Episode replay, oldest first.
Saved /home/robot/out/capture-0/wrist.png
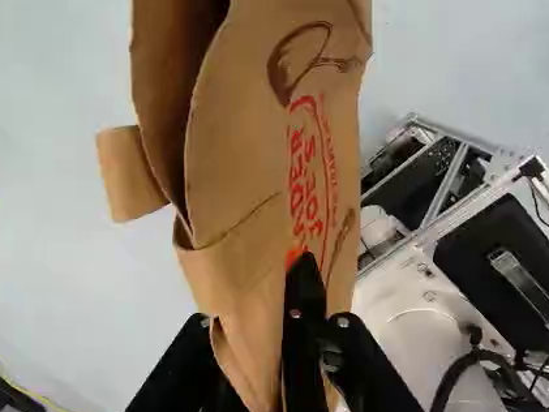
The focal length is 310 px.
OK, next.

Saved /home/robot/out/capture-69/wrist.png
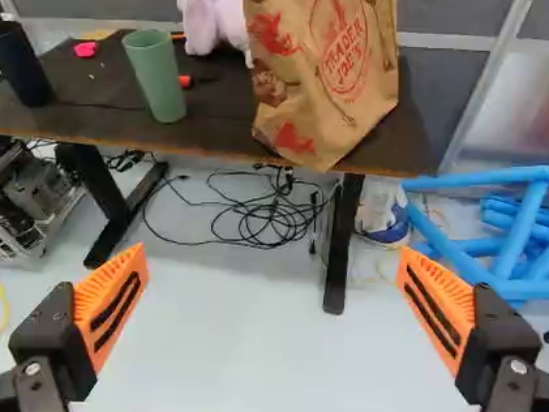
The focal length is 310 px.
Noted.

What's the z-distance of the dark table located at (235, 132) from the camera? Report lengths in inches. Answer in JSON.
{"answer_in": 24.7}
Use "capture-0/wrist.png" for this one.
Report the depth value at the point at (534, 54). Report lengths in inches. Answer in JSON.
{"answer_in": 31.9}
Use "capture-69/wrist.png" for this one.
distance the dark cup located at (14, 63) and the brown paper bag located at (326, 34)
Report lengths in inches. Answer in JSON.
{"answer_in": 25.9}
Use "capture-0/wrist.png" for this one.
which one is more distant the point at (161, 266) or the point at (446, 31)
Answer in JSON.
{"answer": "point at (161, 266)"}
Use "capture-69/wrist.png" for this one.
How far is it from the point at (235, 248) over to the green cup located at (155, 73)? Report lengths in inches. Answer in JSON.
{"answer_in": 30.0}
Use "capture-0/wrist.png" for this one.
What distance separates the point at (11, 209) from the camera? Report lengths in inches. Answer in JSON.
{"answer_in": 46.0}
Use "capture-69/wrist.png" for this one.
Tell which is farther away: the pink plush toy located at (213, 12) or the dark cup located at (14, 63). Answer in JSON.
{"answer": "pink plush toy"}
